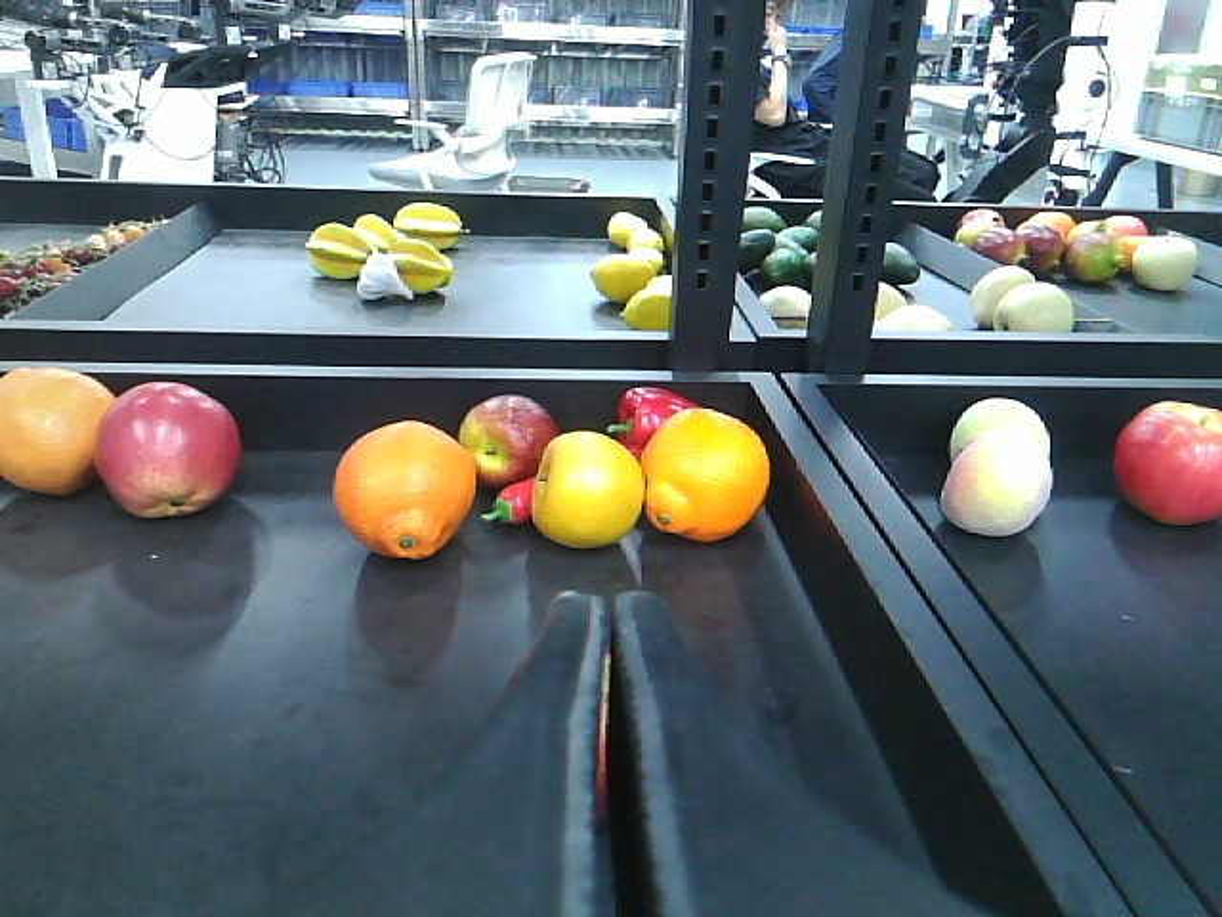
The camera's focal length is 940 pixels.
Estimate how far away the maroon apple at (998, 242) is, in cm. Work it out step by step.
Physical span ≈ 6.5 cm
Edge pixels: (982, 235), (1024, 253)
Apparent span = √((1024 - 982)² + (253 - 235)²) = 46 px
Distance = focal length · physical span / apparent span = 940 · 6.5 / 46 = 132.8 cm
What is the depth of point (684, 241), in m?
0.794
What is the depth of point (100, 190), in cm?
151.2
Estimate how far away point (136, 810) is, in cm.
44.5
